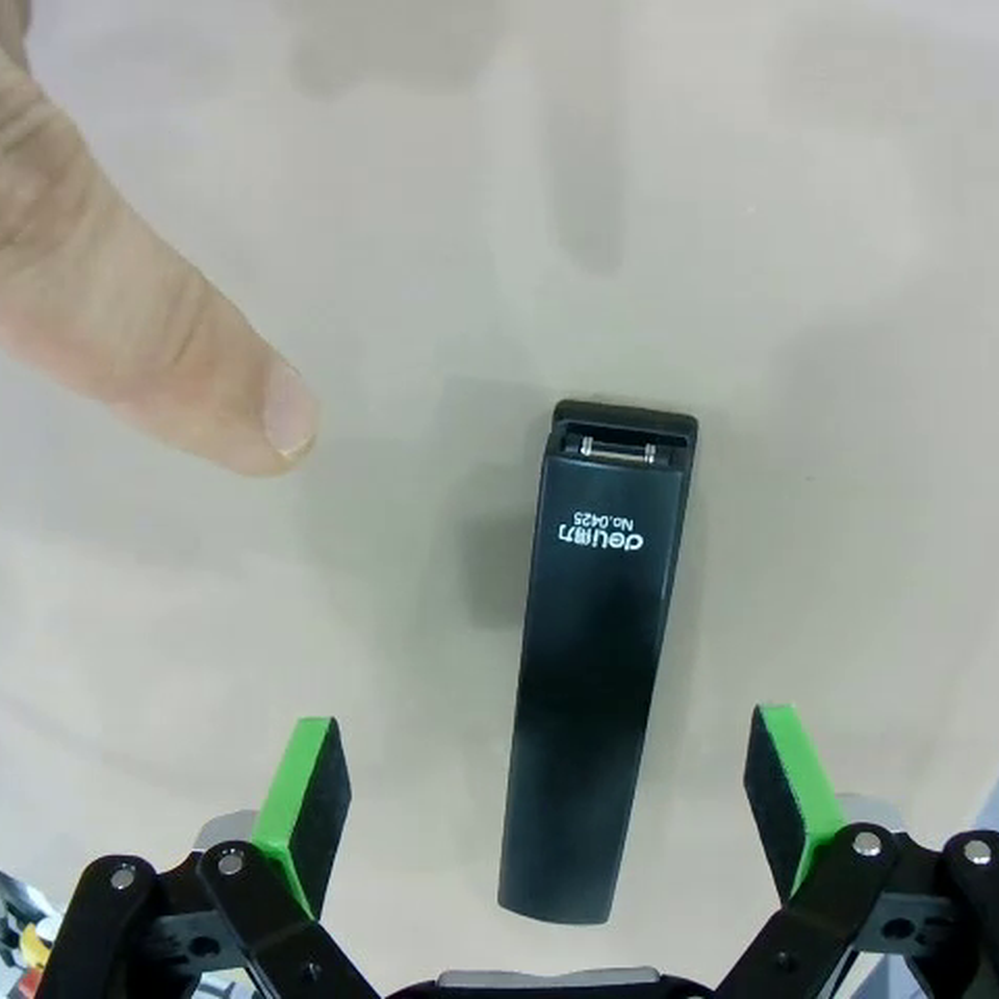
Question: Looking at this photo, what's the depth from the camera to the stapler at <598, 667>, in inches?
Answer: The depth is 5.8 inches.

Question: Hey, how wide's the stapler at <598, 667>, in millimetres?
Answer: 27 millimetres or so.

